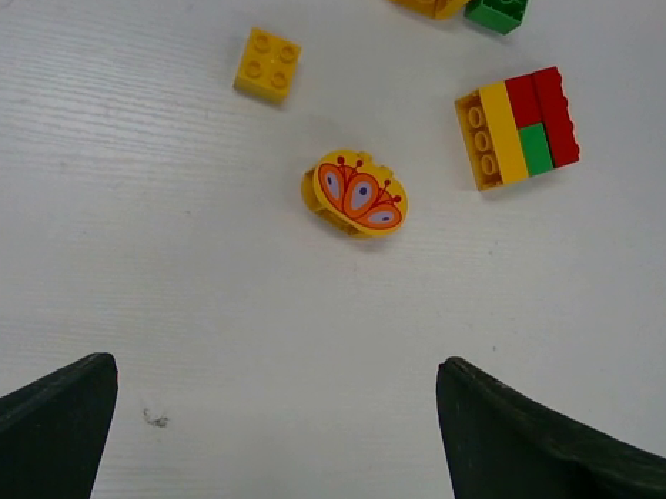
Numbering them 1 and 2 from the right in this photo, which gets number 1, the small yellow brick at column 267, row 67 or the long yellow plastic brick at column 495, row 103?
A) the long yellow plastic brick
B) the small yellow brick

A

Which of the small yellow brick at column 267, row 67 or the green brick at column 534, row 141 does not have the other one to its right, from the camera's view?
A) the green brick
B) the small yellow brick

A

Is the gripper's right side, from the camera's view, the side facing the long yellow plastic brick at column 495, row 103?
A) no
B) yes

B

